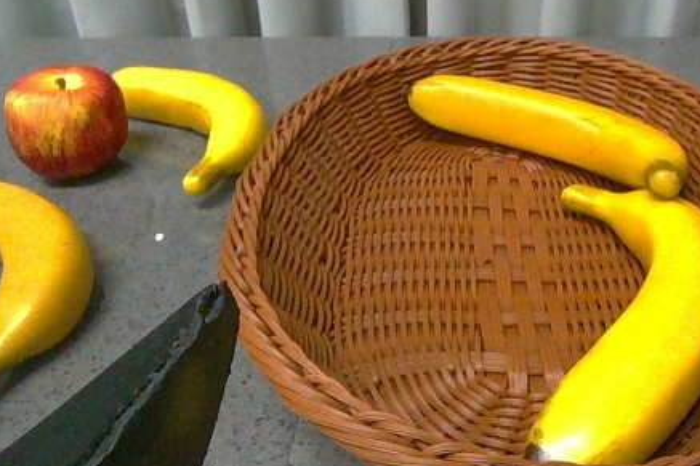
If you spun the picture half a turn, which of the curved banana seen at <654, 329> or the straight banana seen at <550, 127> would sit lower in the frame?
the straight banana
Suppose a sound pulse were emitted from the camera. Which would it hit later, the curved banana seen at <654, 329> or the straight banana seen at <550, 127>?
the straight banana
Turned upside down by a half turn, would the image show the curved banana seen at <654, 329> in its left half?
yes
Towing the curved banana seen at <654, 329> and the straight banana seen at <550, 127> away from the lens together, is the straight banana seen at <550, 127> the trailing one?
no
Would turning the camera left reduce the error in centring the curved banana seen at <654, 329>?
no
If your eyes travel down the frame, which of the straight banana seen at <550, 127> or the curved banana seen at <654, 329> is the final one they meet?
the curved banana
